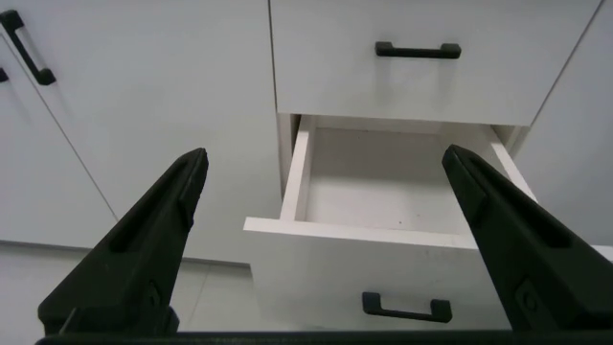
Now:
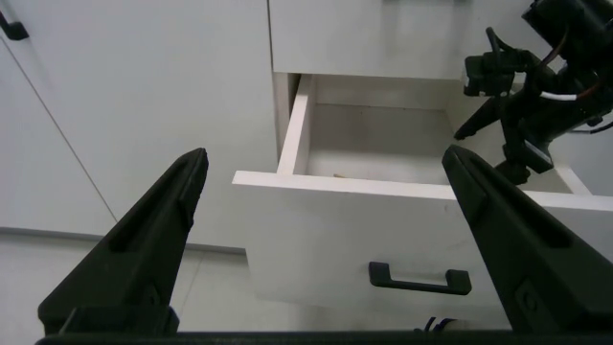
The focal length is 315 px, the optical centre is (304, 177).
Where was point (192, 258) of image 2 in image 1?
[198, 271]
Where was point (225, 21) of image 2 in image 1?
[234, 71]
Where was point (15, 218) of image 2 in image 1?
[34, 234]
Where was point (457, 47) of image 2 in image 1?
[444, 95]
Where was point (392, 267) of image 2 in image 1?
[382, 297]
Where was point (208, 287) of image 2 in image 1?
[214, 299]
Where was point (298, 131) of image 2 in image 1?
[300, 171]
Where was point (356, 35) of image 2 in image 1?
[353, 84]
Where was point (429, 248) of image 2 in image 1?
[414, 283]
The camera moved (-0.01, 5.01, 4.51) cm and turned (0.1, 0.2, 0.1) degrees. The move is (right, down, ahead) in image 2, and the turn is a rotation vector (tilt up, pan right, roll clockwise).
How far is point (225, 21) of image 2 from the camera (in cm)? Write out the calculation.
Match in image 1: (234, 71)
Lens distortion: small
Without the rotation = (234, 71) rotated by (-0.1, -0.2, -0.1) degrees = (233, 72)
Shift in y = 72 - 21 = 51 px
Pixels from centre = 72 - 177 = -105 px
Depth = (focal length × move down - pixels from centre × move ahead) / shift = (315 × 5.01 - (-105) × 4.51) / 51 = (1578.15 - (-473.55)) / 51 = 2051.7 / 51 = 40.2 cm
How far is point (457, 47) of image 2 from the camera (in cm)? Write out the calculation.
Match in image 1: (444, 95)
Lens distortion: small
Without the rotation = (444, 95) rotated by (-0.1, -0.2, -0.1) degrees = (442, 95)
Shift in y = 95 - 47 = 48 px
Pixels from centre = 95 - 177 = -82 px
Depth = (focal length × move down - pixels from centre × move ahead) / shift = (315 × 5.01 - (-82) × 4.51) / 48 = (1578.15 - (-369.82)) / 48 = 1947.97 / 48 = 40.6 cm
